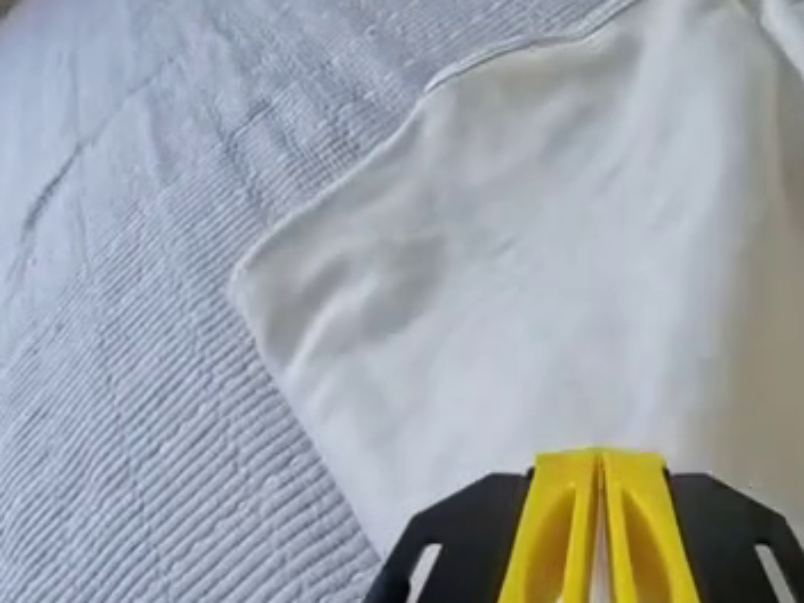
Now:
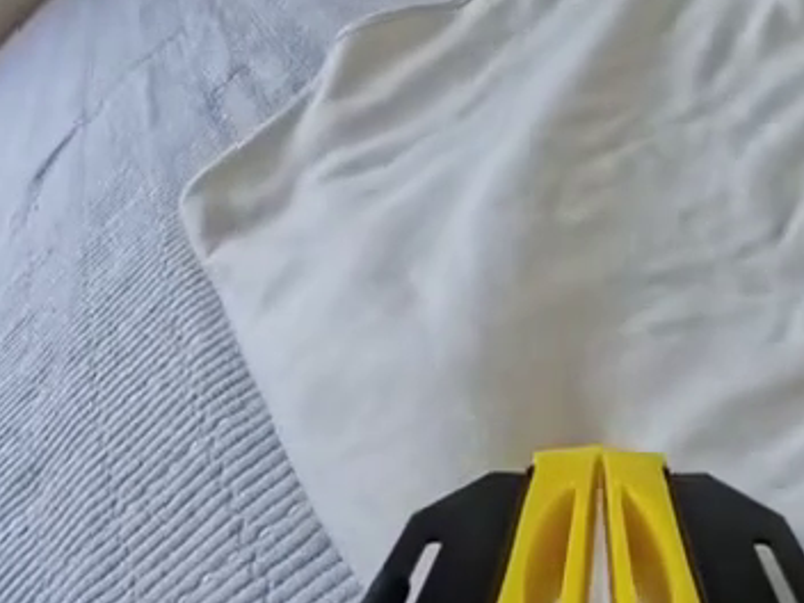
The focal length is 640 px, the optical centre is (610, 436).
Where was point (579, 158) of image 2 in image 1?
[740, 306]
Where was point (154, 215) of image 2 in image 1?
[182, 301]
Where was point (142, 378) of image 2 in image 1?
[207, 520]
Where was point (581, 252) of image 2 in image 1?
[760, 436]
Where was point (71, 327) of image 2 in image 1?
[101, 437]
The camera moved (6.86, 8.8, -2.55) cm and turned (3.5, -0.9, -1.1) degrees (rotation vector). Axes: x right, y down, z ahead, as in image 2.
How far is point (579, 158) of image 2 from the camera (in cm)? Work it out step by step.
In image 1: (740, 306)
Lens distortion: too large to triangulate
Estimated depth ~ 26.7 cm
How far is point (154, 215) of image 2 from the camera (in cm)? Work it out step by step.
In image 1: (182, 301)
Lens distortion: too large to triangulate
Estimated depth ~ 36.7 cm
